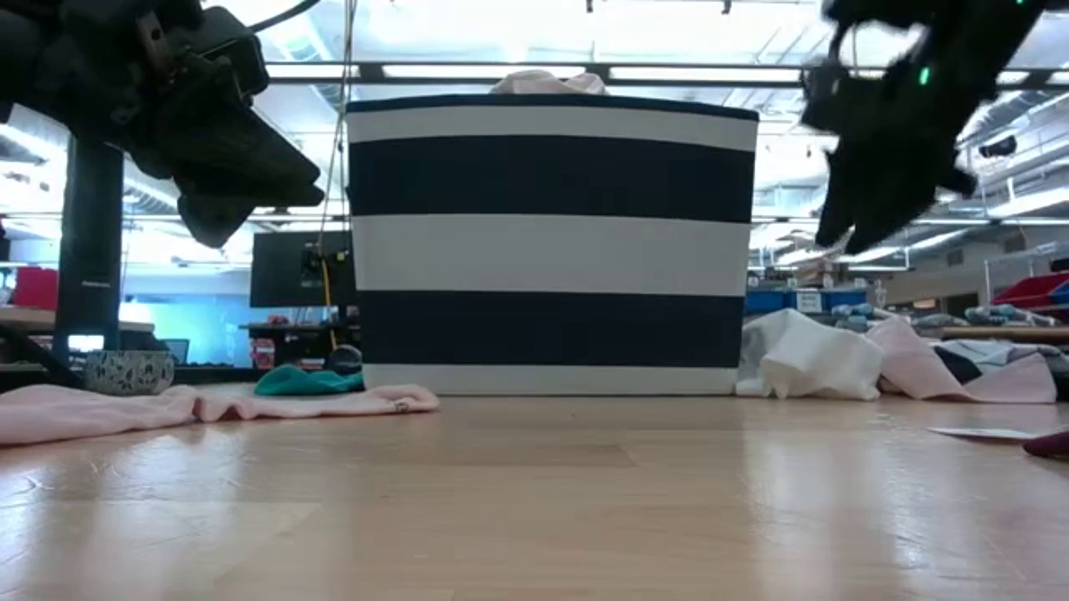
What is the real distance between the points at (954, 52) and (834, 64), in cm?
7.5
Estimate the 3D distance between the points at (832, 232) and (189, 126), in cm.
43.9
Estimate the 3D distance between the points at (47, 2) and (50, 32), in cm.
5.5
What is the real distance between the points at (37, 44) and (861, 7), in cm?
51.3
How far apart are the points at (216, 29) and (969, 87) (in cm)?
49.6
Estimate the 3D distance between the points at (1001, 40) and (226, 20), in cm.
50.3
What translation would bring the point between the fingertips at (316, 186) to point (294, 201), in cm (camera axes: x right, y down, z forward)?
-1.6, 0.8, 0.7
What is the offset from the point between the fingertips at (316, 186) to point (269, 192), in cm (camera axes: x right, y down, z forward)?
-3.1, 0.3, 0.5
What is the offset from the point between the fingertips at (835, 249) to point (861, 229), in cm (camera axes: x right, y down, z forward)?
2.5, -1.8, 0.8
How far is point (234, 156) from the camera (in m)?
0.303
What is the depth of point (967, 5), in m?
0.364
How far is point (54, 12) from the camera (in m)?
0.349
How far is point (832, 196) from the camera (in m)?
0.418
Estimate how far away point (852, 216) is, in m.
0.407
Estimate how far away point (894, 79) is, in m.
0.406
